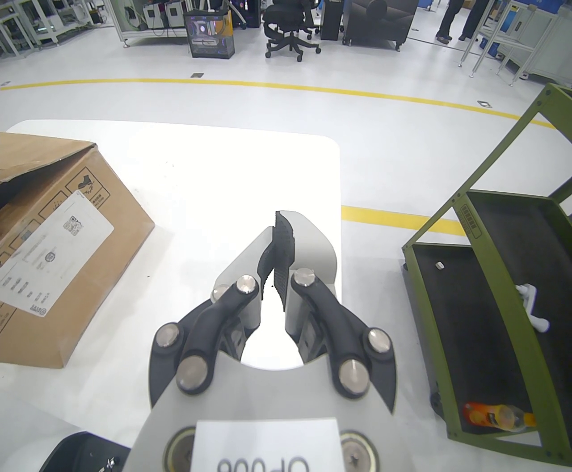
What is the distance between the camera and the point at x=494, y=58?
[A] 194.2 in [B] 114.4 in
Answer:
[B]
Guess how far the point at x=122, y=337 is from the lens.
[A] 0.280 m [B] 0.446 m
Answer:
[A]
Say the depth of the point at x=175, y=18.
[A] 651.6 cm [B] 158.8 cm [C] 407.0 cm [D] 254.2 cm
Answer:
[D]
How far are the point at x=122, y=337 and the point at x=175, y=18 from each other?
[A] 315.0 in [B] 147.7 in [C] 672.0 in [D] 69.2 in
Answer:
[B]
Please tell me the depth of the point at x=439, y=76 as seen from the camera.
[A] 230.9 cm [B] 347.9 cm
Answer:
[A]
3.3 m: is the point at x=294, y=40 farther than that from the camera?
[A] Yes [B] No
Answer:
[B]
